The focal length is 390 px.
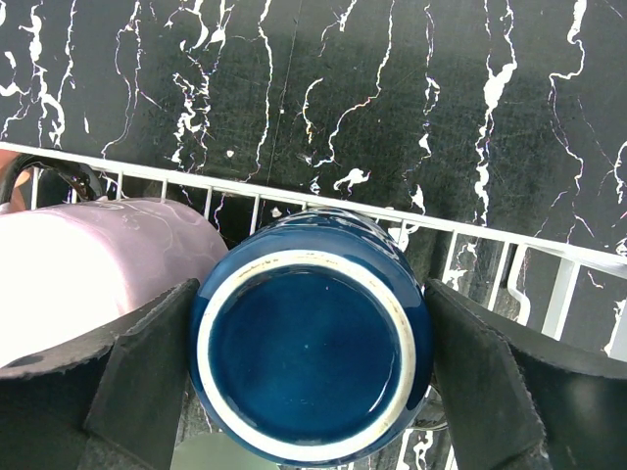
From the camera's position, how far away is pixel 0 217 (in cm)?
13.0

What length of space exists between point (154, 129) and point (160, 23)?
0.222ft

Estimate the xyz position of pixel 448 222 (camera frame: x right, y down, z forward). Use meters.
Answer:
(0.081, -0.010, 0.238)

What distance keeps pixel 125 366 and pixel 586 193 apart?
0.255 meters

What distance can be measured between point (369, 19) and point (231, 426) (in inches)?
9.03

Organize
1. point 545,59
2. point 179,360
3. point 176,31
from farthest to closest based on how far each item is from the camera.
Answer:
1. point 176,31
2. point 545,59
3. point 179,360

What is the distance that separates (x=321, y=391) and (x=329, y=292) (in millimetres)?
34

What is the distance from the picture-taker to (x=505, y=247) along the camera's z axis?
0.236 meters

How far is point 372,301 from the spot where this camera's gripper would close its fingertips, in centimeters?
3.4

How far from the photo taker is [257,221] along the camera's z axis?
0.822 ft

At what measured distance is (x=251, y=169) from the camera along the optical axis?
0.248 metres

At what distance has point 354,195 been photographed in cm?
24.3

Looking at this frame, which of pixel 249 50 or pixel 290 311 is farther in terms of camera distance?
pixel 249 50

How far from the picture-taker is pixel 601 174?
8.88 inches

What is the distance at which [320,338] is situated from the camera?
4.96 inches

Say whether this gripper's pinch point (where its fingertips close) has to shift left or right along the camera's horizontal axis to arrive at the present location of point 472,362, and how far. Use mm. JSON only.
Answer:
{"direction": "right", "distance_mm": 42}

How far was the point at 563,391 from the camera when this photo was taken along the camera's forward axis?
0.062 meters

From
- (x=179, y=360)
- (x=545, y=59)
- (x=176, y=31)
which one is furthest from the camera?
(x=176, y=31)

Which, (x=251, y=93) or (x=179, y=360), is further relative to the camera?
(x=251, y=93)

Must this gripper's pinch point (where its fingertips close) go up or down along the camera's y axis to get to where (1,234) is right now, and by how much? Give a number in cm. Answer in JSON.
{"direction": "up", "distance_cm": 2.1}

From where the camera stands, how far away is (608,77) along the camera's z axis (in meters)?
0.220

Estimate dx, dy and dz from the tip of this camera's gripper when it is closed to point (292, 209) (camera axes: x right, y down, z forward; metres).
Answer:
(-0.014, -0.039, 0.098)

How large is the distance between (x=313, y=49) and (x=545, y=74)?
13.8cm

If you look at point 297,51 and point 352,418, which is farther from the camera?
point 297,51

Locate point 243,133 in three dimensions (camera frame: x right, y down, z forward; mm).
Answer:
(-47, -68, 246)

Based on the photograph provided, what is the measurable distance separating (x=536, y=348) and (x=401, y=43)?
0.677ft

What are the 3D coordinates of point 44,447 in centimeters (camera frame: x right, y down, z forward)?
(-4.6, 3.5, 6.4)
